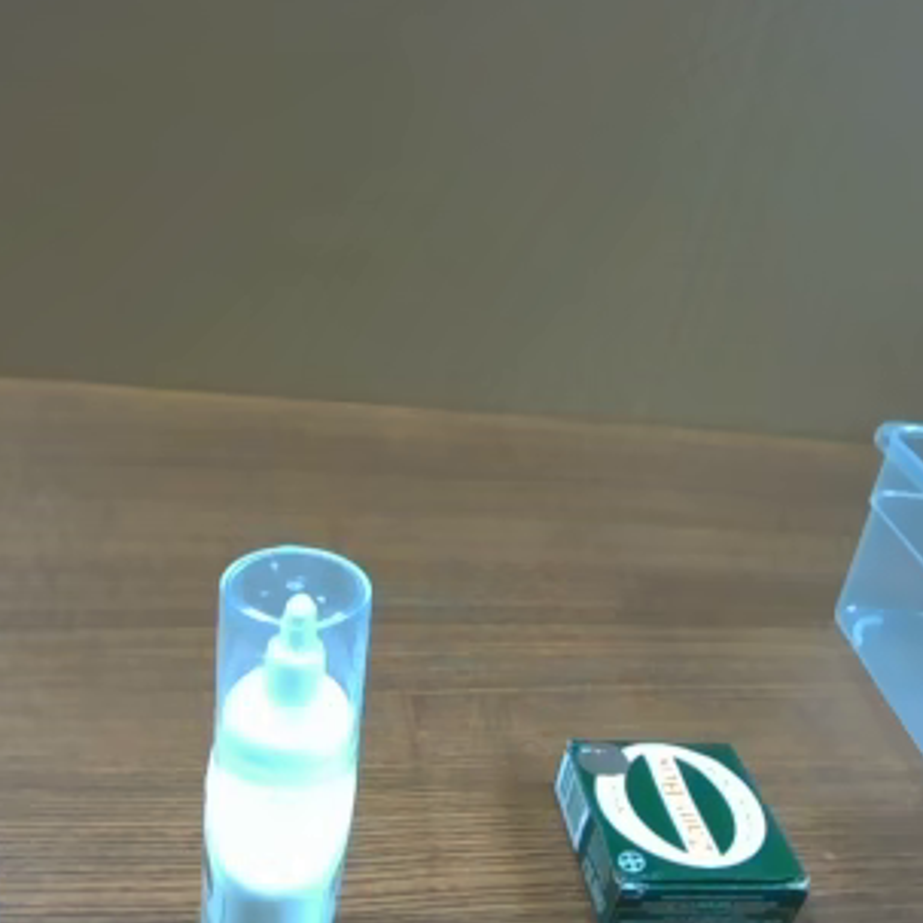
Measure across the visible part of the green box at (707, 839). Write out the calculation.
Physical size ≈ 6.8 cm
Opposite edges: (571, 839), (784, 839)
Apparent size = 784 - 571 = 213 px
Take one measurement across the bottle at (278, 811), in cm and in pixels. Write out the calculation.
Physical size ≈ 2.8 cm
Opposite edges: (205, 806), (350, 816)
Apparent size = √((350 - 205)² + (816 - 806)²) = 145 px
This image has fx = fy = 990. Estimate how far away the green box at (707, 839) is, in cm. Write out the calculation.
Depth = focal length · physical size / apparent size = 990 · 6.8 / 213 = 31.6 cm
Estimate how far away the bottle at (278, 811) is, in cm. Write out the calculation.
Depth = focal length · physical size / apparent size = 990 · 2.8 / 145 = 19.1 cm
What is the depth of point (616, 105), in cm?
55.9
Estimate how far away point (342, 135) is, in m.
0.543
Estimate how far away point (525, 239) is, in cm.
59.0
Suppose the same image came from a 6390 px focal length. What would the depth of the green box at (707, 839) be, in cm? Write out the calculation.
Depth = focal length · physical size / apparent size = 6390 · 6.8 / 213 = 204.0 cm
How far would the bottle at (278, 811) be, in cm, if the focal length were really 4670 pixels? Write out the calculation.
Depth = focal length · physical size / apparent size = 4670 · 2.8 / 145 = 90.2 cm
